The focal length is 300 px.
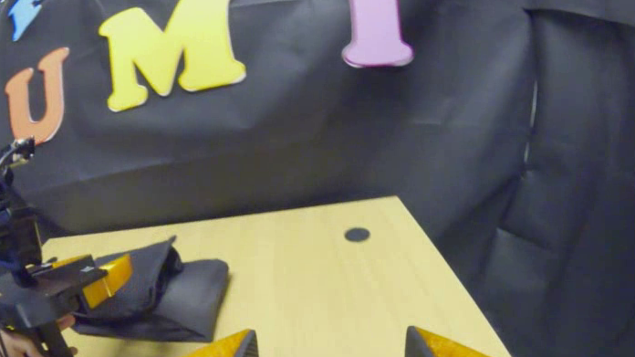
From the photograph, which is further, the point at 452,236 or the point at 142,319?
the point at 452,236

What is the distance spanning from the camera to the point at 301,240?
612mm

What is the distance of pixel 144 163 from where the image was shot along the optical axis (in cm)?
64.4

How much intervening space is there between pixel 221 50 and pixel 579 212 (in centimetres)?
101.6

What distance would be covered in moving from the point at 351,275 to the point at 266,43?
56.7 cm

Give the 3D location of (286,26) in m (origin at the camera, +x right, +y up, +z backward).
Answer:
(-0.071, 0.381, -0.561)

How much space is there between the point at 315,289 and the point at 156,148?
1.717 ft

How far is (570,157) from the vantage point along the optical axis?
562 millimetres

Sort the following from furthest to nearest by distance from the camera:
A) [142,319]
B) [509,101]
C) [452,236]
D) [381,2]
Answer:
[452,236] > [509,101] > [381,2] > [142,319]

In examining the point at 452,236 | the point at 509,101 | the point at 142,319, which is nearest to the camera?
the point at 142,319

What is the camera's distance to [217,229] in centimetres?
68.0

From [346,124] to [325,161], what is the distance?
0.374ft

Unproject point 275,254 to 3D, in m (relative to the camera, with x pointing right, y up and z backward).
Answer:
(-0.088, -0.173, -0.571)

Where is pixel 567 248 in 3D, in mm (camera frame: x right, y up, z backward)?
(738, -202, -600)

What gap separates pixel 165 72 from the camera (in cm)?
57.1

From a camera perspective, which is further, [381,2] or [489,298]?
[489,298]

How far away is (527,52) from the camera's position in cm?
57.1

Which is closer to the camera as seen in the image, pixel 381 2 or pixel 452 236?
pixel 381 2

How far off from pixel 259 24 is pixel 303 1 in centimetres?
11.2

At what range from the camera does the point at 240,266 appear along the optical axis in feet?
1.76

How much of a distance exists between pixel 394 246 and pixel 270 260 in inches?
9.96

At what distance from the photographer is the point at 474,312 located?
0.35 metres

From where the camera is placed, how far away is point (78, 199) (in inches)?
25.61
